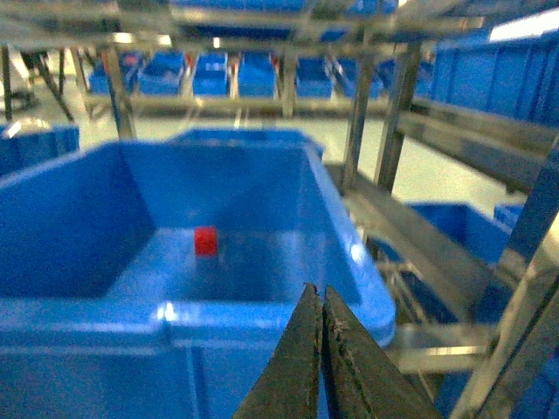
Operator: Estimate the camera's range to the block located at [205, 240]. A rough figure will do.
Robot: 562 mm
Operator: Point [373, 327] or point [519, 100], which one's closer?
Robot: Point [373, 327]
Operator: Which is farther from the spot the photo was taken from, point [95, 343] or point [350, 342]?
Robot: Point [95, 343]
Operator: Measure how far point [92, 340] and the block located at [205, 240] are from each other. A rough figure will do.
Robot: 404 mm
